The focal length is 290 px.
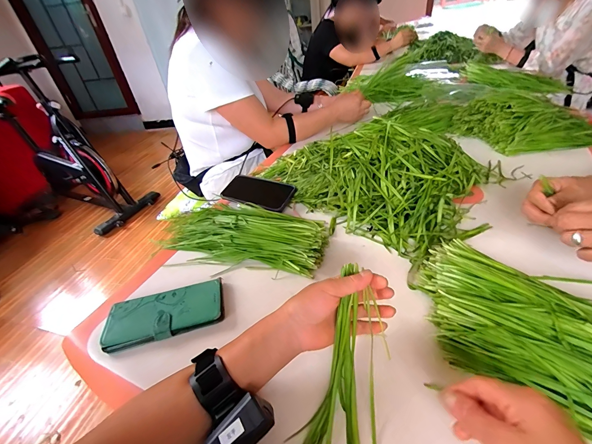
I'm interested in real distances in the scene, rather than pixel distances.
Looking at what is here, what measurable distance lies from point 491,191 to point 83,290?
1.801 metres

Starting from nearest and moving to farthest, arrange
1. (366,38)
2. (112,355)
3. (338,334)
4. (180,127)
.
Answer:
(338,334) → (112,355) → (180,127) → (366,38)

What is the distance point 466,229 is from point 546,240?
12.3 centimetres

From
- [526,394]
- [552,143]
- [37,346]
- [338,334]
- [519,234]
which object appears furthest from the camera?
[37,346]

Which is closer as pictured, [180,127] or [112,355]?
[112,355]

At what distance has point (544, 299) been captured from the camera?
0.351 meters

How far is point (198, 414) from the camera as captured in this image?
0.933ft

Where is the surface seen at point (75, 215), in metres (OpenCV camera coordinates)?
(-1.401, -0.042, 1.852)

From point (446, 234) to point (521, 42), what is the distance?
160.2cm

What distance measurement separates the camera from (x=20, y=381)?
1124mm

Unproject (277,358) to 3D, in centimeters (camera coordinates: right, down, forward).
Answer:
(-2.0, 14.6, 31.3)

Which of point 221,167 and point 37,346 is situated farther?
point 37,346

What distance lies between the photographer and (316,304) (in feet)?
1.063

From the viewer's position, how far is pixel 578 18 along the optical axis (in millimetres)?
1162

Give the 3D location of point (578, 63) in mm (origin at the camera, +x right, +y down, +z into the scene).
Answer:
(1233, -695, 1279)

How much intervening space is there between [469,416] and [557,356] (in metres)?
0.148

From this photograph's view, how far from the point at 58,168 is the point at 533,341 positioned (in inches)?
88.14

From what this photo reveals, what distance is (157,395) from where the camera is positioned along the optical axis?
0.290 meters

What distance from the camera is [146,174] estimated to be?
2.251 metres

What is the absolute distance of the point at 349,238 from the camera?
20.73 inches

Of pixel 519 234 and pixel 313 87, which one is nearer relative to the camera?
pixel 519 234

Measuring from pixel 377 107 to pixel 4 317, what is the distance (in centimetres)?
186.7

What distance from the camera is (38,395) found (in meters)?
1.071
